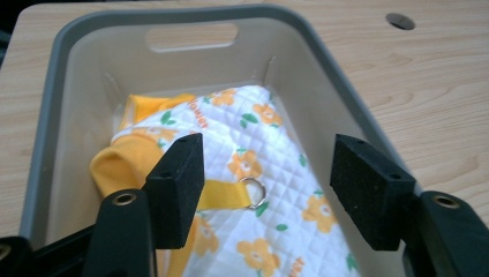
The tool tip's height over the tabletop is 11.0 cm.
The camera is 20.8 cm above the tabletop.
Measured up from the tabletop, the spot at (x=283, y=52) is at 5.0 cm.
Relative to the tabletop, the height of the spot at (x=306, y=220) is 3.3 cm.
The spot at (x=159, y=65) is 3.7 cm above the tabletop.
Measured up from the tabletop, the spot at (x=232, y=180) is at 2.7 cm.
